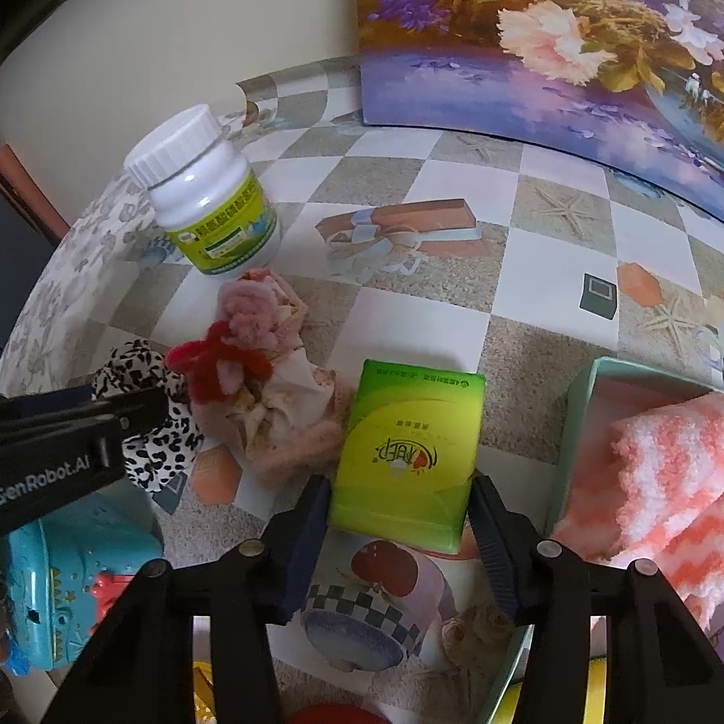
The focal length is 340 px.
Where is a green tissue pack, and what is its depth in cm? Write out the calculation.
Position in the image: (412, 451)
Edge pixels: (392, 540), (424, 367)
Size in the image = sqrt((424 - 392)**2 + (540 - 367)**2) = 176 px
Actual size ~ 6.1 cm
Depth = focal length * actual size / size in the image = 340 * 6.1 / 176 = 11.8 cm
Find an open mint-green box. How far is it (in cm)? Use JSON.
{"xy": [580, 407], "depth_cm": 10.7}
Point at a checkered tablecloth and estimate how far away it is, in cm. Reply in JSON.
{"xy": [546, 268], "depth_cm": 15.9}
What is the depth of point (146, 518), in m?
0.14
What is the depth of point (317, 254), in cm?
18.1
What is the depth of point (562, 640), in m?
0.05
